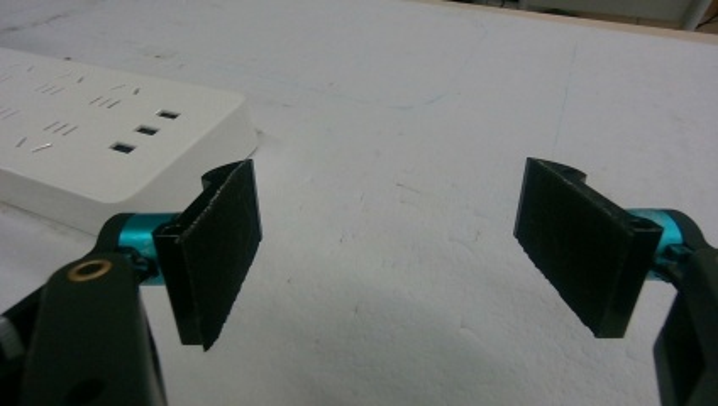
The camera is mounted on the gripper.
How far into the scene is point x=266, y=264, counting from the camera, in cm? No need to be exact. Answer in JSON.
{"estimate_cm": 15}

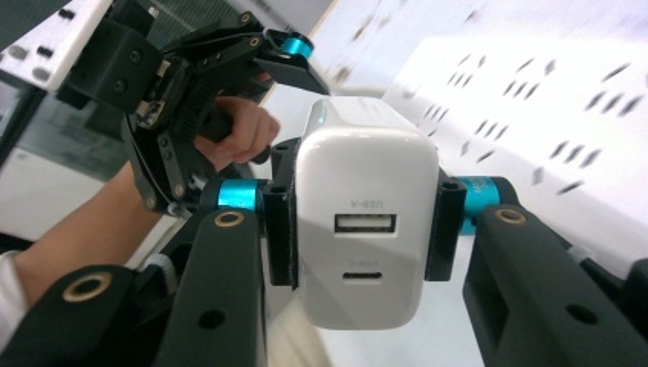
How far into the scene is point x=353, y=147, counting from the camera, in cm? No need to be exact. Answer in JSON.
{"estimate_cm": 8}

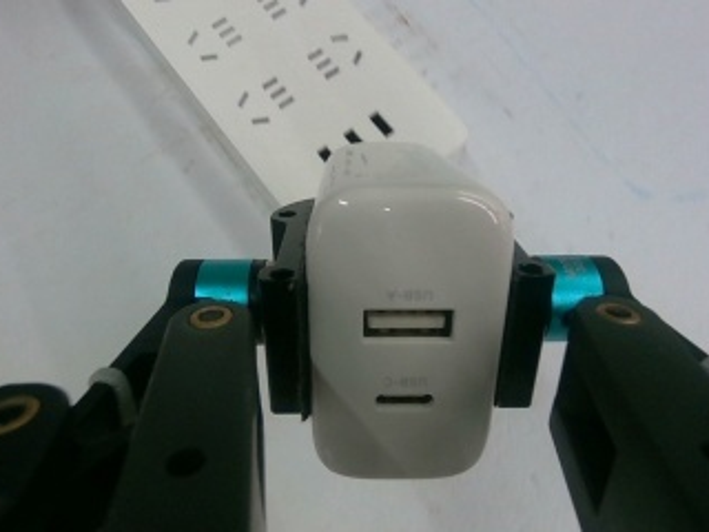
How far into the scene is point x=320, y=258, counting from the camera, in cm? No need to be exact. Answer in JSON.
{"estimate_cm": 8}

